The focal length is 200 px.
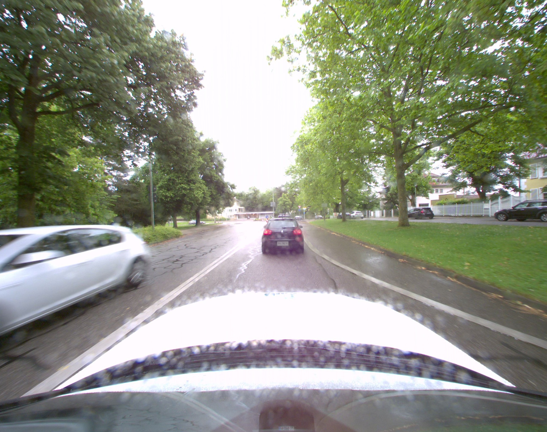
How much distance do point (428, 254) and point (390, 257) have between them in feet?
4.12

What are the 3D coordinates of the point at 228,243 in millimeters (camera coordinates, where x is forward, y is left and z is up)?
(11694, 2780, -1628)

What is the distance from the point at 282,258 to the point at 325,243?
4.29 meters

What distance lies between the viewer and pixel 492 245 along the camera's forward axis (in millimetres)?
6953

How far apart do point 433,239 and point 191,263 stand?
399 inches

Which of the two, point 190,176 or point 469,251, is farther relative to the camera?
point 190,176

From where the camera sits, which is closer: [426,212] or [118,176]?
[426,212]

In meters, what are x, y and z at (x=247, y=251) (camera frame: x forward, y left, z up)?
(8.85, 1.31, -1.59)

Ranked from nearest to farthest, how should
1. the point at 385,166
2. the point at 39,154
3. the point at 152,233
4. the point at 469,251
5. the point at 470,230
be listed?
the point at 152,233 < the point at 469,251 < the point at 39,154 < the point at 470,230 < the point at 385,166

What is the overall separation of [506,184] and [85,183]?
43.7 metres

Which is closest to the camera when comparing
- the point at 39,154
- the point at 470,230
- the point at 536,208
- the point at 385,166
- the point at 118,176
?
the point at 39,154

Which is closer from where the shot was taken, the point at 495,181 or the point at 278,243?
the point at 278,243

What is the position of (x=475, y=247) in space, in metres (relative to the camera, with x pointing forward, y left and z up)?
(6.93, -6.73, -1.10)

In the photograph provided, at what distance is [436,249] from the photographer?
7172 millimetres

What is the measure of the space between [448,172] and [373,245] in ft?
87.4

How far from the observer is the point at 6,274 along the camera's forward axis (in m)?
2.58

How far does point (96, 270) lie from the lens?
3633 millimetres

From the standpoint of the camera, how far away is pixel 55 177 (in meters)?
7.45

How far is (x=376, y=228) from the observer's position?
1541cm

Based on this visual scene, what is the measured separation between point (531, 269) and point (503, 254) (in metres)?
1.60

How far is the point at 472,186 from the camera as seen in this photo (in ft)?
84.2

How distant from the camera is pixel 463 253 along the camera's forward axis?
6.40 meters

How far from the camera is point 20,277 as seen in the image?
2646mm
